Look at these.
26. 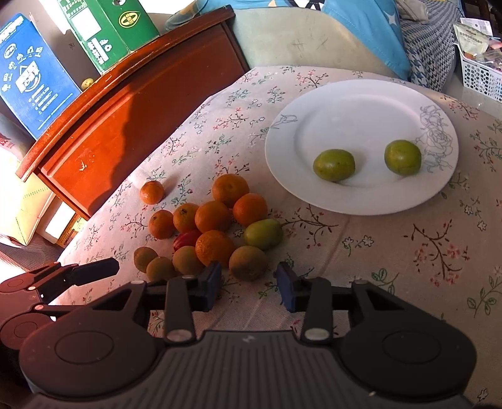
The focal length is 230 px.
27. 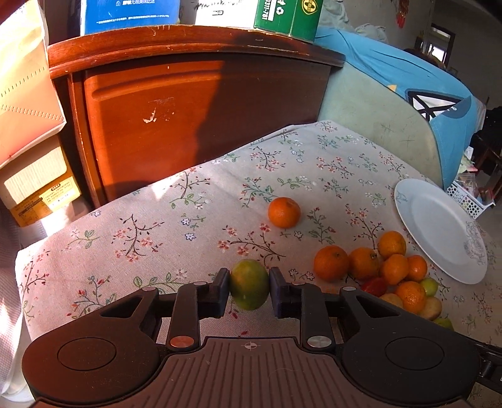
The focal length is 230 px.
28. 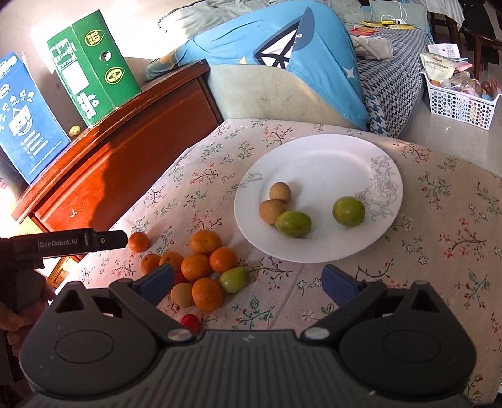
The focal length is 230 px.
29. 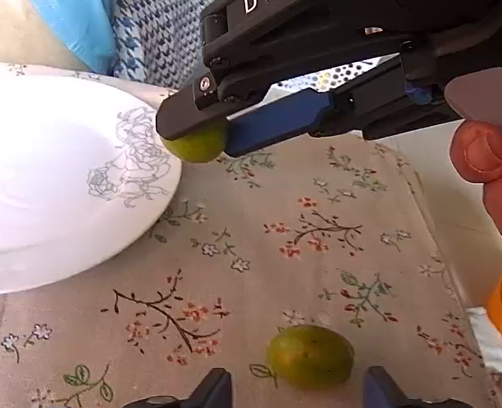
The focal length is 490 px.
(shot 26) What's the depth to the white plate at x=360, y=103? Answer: 23.3 cm
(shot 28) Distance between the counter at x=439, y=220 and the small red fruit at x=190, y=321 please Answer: 27.4 cm
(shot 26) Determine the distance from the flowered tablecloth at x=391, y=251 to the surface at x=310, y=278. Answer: 6.3 cm
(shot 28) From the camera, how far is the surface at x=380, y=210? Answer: 21.0 cm
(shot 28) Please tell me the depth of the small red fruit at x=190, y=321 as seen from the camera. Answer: 20.1 cm
